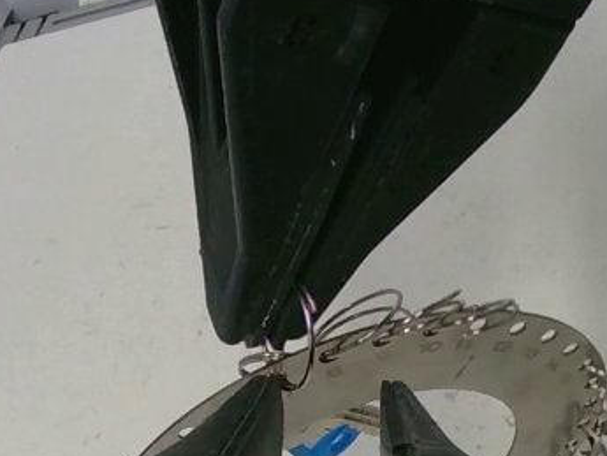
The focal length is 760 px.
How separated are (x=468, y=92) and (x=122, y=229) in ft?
1.508

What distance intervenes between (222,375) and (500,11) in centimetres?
35.6

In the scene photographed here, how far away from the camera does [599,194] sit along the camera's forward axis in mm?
405

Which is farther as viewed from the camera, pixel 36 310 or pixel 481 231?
pixel 36 310

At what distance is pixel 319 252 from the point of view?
0.465 ft

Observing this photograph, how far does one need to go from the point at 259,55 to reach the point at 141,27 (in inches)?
25.13

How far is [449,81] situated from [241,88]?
0.034 metres

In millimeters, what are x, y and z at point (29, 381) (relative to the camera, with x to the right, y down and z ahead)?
(-180, 102, 505)

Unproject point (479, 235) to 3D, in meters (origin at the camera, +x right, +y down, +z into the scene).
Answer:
(0.099, 0.004, 0.422)

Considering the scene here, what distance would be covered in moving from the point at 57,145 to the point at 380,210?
1.855 feet

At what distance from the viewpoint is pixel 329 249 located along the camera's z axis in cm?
14.1

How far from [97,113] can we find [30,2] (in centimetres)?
27.2

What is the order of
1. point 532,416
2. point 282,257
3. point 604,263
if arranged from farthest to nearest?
point 604,263, point 532,416, point 282,257

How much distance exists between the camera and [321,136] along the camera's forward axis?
12.0cm

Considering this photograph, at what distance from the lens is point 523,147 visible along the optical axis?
1.468ft

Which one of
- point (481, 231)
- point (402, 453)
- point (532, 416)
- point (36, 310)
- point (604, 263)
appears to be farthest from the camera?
point (36, 310)

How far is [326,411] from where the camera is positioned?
16.6 cm

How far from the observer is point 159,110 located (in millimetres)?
624

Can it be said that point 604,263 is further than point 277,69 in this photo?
Yes

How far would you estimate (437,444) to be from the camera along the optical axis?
0.336 feet

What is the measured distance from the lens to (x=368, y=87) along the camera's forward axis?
12.6 centimetres

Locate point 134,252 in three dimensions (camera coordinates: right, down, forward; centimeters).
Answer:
(-11.6, 1.8, 53.7)

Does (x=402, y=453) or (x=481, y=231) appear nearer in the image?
(x=402, y=453)
